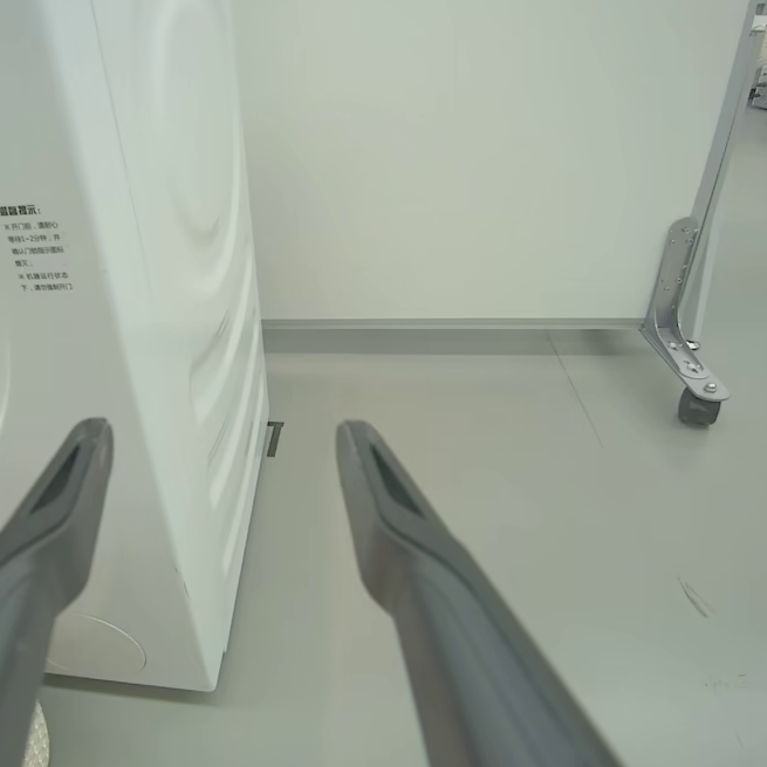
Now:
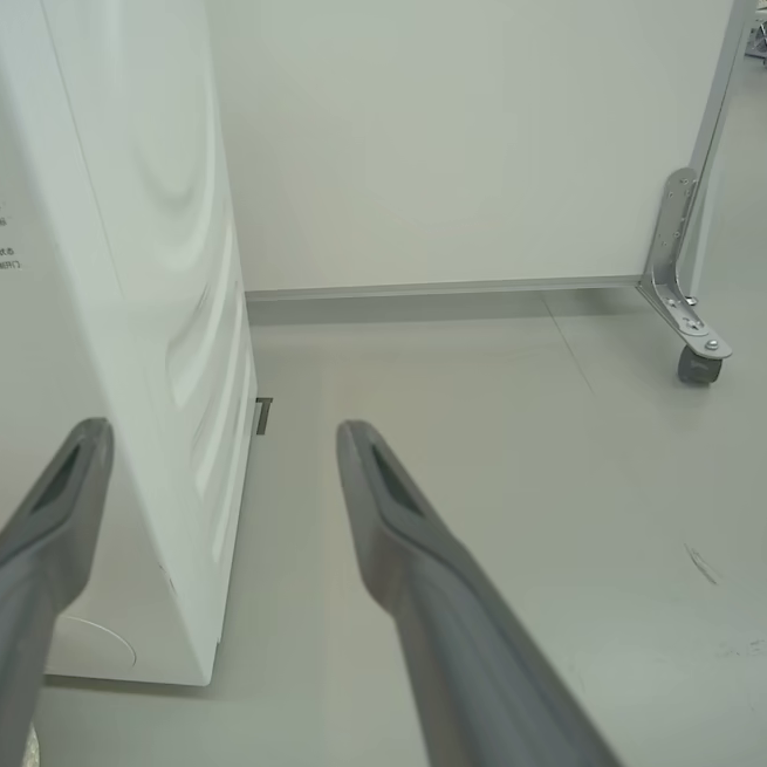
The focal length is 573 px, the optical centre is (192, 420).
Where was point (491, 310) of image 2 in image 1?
[498, 347]
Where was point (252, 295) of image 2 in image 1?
[268, 323]
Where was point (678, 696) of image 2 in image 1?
[667, 722]
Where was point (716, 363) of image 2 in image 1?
[714, 405]
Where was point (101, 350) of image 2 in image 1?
[137, 366]
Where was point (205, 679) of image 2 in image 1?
[211, 686]
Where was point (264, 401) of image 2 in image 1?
[275, 424]
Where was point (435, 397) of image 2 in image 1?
[441, 427]
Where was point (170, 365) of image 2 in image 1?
[193, 384]
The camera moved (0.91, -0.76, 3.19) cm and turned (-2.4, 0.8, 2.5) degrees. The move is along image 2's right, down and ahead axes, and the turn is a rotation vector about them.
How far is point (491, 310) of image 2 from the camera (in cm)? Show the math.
Match in image 1: (498, 347)
Lens distortion: small
Without the rotation = (498, 347) rotated by (2.4, -0.8, -2.5) degrees = (486, 310)
Shift in x = 486 - 491 = -5 px, too small to triangulate
Depth: about 95.1 cm
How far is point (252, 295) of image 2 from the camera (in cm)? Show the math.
Match in image 1: (268, 323)
Lens distortion: small
Without the rotation = (268, 323) rotated by (2.4, -0.8, -2.5) degrees = (256, 295)
Shift in x = 256 - 252 = 4 px, too small to triangulate
Depth: about 94.3 cm
